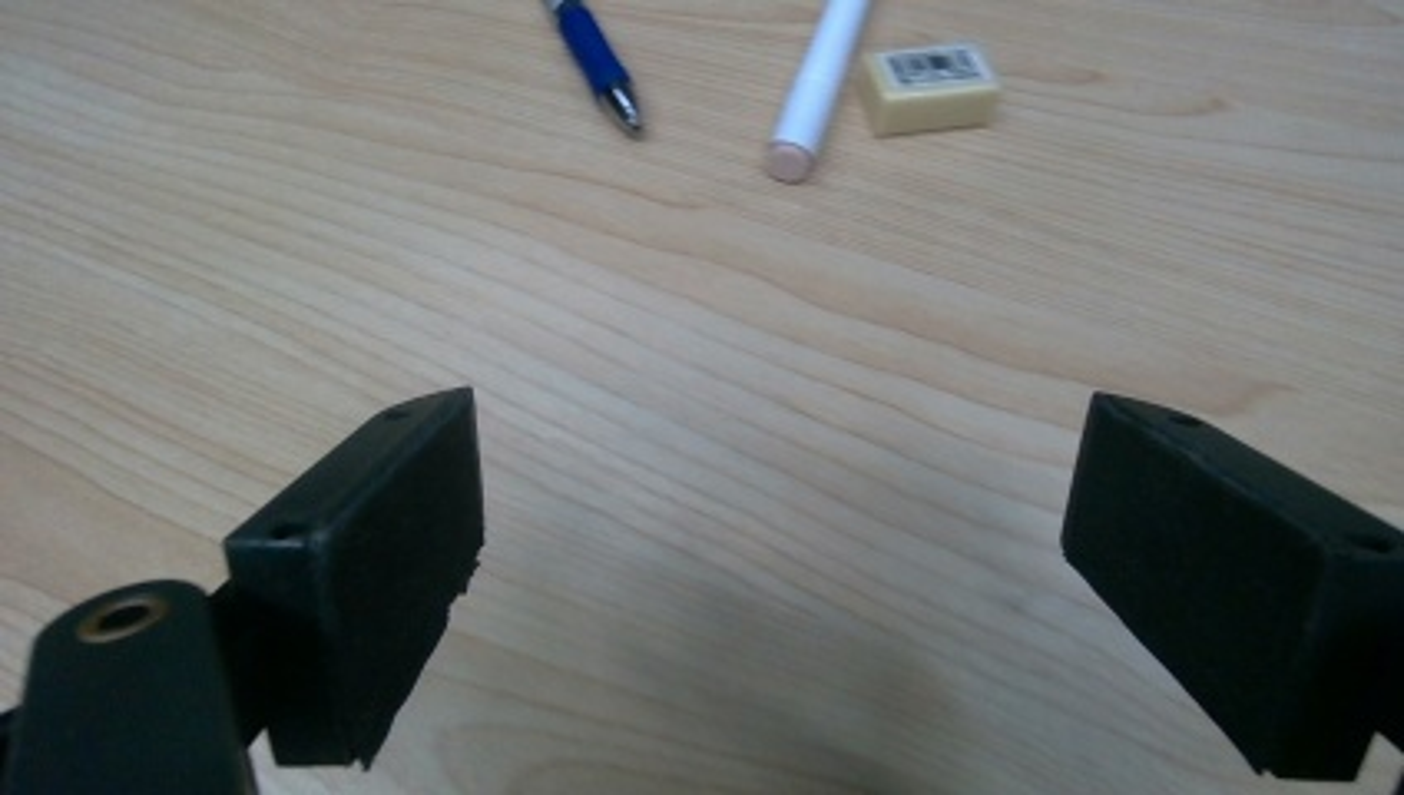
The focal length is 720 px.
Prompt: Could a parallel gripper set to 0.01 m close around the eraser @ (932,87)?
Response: No.

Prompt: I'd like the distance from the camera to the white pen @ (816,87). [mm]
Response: Approx. 191 mm.

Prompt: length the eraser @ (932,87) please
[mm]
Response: Approx. 36 mm.

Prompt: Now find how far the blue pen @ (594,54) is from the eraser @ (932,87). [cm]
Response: Approx. 9.4 cm.

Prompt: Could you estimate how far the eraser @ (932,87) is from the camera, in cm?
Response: Approx. 18.7 cm.

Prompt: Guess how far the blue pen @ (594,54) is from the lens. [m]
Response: Approx. 0.204 m.

